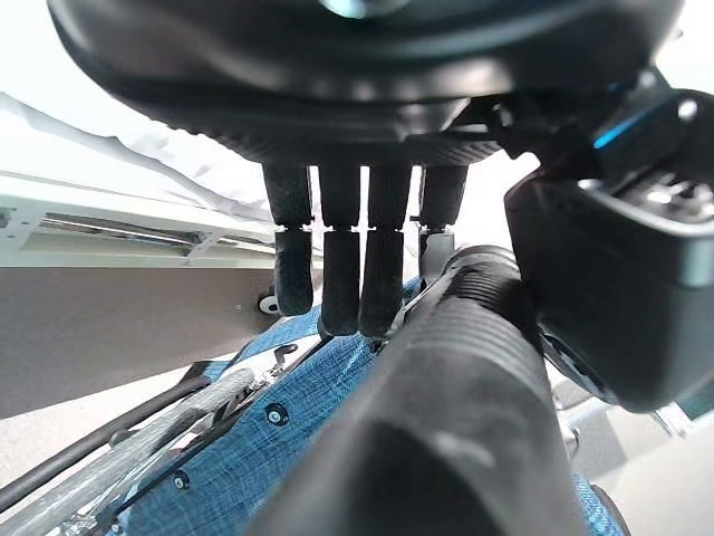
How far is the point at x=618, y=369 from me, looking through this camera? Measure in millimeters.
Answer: 67mm
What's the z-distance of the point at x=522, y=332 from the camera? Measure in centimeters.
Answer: 6.9cm
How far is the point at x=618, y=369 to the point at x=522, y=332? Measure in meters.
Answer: 0.020m
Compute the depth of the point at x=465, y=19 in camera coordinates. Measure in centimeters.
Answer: 4.5cm
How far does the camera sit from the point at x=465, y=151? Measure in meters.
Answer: 0.077m
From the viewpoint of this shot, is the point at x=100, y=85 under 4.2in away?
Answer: yes
